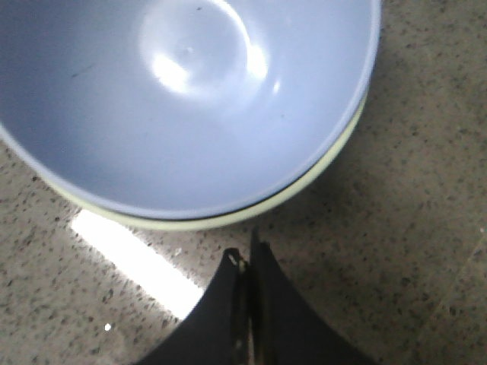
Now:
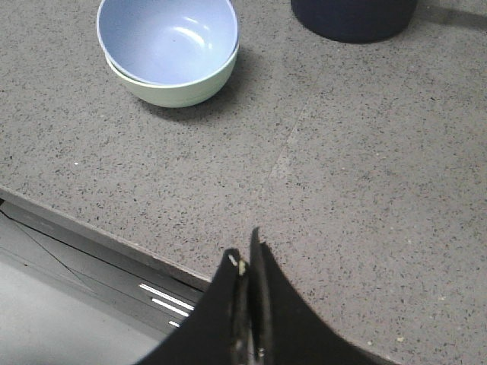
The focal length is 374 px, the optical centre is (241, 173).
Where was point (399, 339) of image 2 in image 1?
out of view
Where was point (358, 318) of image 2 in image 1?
out of view
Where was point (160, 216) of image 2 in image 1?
out of view
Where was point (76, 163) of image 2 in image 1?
out of view
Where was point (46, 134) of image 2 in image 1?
out of view
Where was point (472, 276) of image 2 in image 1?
out of view
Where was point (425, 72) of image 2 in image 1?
out of view
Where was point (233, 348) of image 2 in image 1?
on the gripper
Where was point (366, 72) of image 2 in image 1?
out of view
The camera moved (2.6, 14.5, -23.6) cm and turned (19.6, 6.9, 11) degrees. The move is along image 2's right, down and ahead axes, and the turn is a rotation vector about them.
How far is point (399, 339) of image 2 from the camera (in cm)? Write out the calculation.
Match in image 1: out of view, so can't triangulate
Estimated depth: about 27.3 cm
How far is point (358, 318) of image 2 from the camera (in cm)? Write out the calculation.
Match in image 1: out of view, so can't triangulate
Estimated depth: about 28.1 cm
